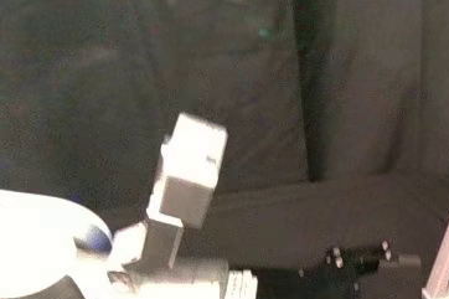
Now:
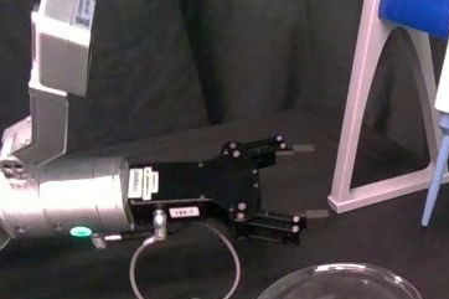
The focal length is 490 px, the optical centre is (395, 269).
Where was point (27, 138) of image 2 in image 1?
[137, 253]
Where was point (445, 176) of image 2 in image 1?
out of view
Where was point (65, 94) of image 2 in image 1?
[181, 226]
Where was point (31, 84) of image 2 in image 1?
[150, 213]
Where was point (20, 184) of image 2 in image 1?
[122, 290]
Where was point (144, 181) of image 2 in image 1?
[242, 288]
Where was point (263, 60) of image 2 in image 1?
[371, 123]
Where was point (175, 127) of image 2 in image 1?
[275, 181]
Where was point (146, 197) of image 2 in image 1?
out of view
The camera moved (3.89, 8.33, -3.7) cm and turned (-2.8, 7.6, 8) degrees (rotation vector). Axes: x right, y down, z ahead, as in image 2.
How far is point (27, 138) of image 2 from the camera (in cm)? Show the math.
Match in image 1: (137, 253)
Lens distortion: too large to triangulate
Depth by eye: about 30.8 cm
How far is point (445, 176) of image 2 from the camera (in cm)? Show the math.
Match in image 1: out of view, so can't triangulate
Depth by eye: about 63.5 cm
